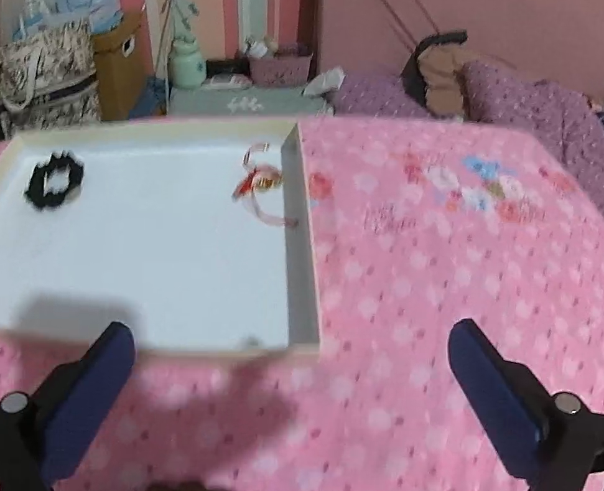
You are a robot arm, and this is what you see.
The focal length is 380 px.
nearest to cam (point (387,277)|point (183,430))	Point (183,430)
distance from camera to point (457,463)	0.20 meters
3D dist point (537,184) to point (457,463)	0.32 meters
depth to point (28,129)	0.73 meters
foreground pick, point (250,48) vs point (537,184)	Point (537,184)
Euclidean point (28,129)–point (183,430)	0.88 meters
